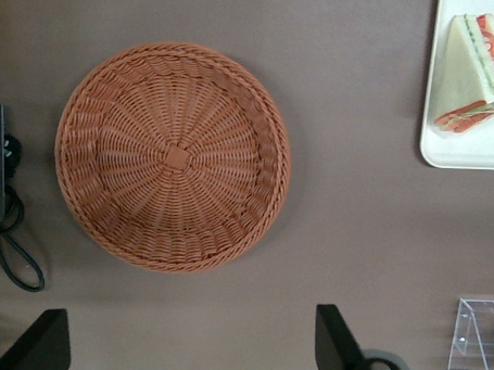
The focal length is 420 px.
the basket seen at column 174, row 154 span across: 28.8 cm
